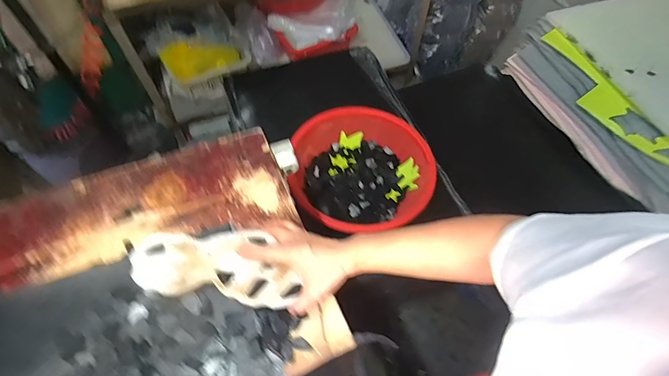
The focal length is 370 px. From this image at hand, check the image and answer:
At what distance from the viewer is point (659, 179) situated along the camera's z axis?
116.9 cm

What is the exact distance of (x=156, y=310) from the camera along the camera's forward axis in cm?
50.4

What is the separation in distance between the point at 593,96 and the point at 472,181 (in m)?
0.599

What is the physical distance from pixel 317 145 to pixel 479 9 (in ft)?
3.527

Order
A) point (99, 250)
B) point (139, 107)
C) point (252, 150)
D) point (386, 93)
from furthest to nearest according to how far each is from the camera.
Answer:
point (139, 107) → point (386, 93) → point (252, 150) → point (99, 250)

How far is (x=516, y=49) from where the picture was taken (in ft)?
5.347

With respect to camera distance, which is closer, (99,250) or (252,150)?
(99,250)

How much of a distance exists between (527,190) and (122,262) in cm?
153.2

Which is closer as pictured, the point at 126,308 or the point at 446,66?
the point at 126,308

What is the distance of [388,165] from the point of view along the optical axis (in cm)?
112.3

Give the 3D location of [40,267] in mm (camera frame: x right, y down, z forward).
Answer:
(-423, 114, 534)

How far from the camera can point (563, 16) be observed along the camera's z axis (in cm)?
139.7

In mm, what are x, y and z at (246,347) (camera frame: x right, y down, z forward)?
(-114, 205, 478)

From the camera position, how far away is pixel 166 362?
467 mm

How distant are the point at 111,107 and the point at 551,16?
1.862m

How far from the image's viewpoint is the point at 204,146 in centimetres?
65.7

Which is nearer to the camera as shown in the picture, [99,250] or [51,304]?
[51,304]

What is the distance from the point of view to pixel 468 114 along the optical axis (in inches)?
63.61

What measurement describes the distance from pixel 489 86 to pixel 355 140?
769 mm

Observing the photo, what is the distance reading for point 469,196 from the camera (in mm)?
1782

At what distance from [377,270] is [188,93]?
1401mm

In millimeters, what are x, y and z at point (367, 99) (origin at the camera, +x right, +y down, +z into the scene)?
(118, -316, 1322)

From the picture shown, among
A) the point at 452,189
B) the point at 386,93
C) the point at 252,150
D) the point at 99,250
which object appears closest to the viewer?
the point at 99,250
